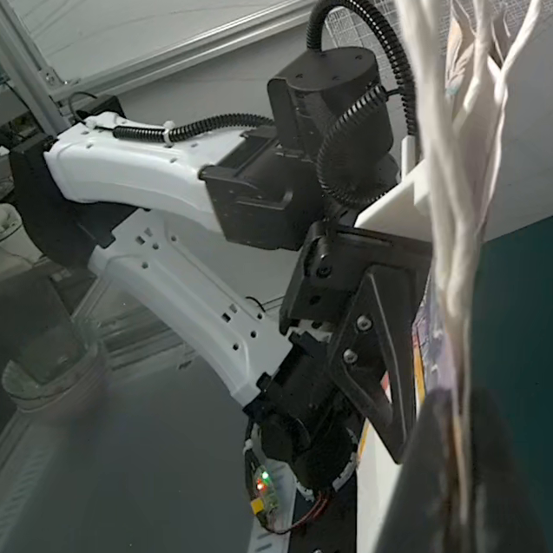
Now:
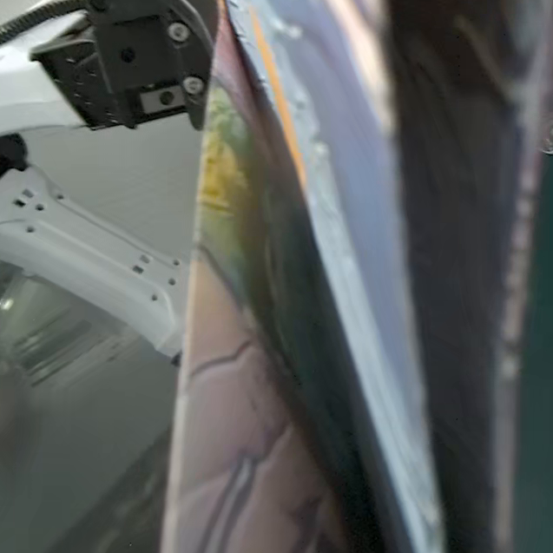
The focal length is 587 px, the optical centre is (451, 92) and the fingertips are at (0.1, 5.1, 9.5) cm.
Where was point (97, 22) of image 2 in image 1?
[261, 154]
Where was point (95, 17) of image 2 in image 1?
[260, 148]
